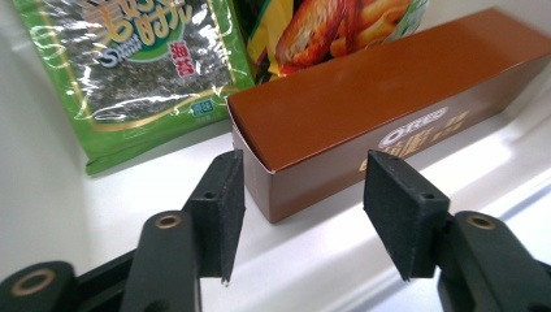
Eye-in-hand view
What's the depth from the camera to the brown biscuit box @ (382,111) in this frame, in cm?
about 12.6 cm

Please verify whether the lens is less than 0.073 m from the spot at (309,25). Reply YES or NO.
NO

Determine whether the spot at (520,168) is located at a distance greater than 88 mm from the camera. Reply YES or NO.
YES

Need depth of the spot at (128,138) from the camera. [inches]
about 6.4 in

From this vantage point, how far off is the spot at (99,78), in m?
about 0.153 m

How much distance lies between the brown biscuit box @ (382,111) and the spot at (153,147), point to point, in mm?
about 137 mm

